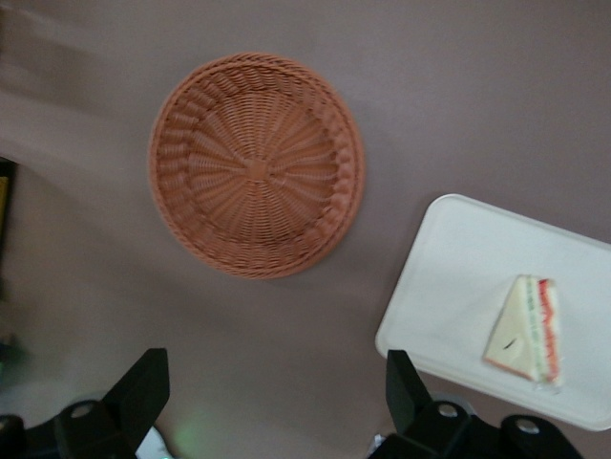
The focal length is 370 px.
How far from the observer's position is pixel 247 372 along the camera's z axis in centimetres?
61.2

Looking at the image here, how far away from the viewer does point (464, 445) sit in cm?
9.5

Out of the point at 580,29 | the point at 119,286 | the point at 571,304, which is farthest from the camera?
the point at 119,286

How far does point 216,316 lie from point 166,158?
0.258 m

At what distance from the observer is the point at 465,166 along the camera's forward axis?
507mm

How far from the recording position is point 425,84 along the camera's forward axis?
492 mm

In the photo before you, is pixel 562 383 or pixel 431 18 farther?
pixel 562 383

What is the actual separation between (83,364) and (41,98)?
0.445 m

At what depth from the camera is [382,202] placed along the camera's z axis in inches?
20.84

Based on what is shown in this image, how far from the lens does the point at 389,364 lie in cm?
14.1

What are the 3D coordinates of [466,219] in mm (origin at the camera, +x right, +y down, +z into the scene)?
(222, -21, 518)

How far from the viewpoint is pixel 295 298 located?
576 millimetres

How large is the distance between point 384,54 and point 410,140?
117 millimetres

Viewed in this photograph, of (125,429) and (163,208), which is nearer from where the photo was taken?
(125,429)

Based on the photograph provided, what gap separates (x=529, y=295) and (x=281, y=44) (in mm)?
497

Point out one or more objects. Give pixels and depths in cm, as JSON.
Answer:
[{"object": "tray", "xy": [450, 278], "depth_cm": 53.8}, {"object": "basket", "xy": [255, 164], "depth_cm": 52.7}, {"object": "sandwich", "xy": [527, 330], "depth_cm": 53.9}]

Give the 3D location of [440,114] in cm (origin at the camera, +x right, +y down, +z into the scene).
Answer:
(17.8, -16.2, 49.7)

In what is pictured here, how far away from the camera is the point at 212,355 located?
614mm
